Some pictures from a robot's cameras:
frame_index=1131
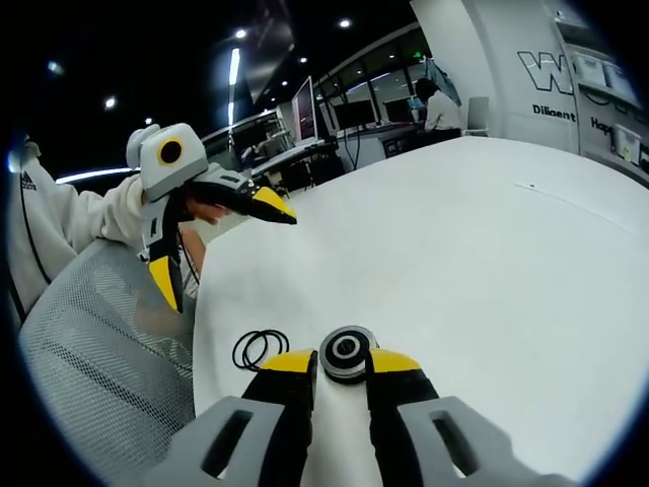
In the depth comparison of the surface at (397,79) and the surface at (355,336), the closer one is the surface at (355,336).
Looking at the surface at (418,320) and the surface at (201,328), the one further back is the surface at (201,328).
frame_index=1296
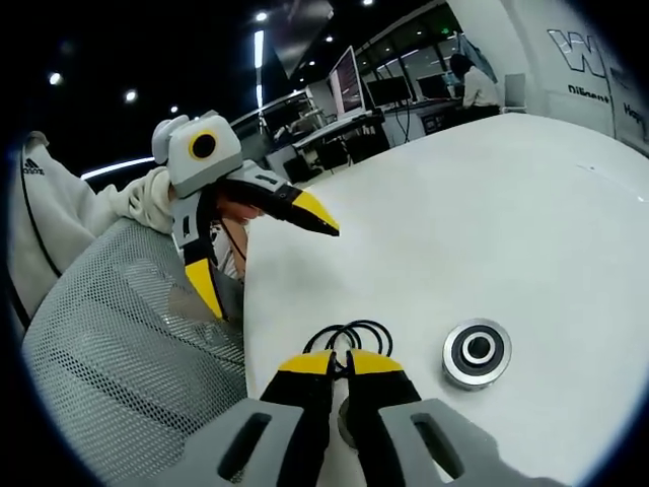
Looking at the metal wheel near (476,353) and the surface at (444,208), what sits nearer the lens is the metal wheel near (476,353).
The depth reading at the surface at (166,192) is 0.199 m.
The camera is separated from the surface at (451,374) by 0.087 m.
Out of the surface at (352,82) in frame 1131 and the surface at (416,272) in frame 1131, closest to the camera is the surface at (416,272) in frame 1131.
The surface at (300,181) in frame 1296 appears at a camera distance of 3.271 m.
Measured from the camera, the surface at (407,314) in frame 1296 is 0.146 m away.
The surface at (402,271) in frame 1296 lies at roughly 0.183 m from the camera.
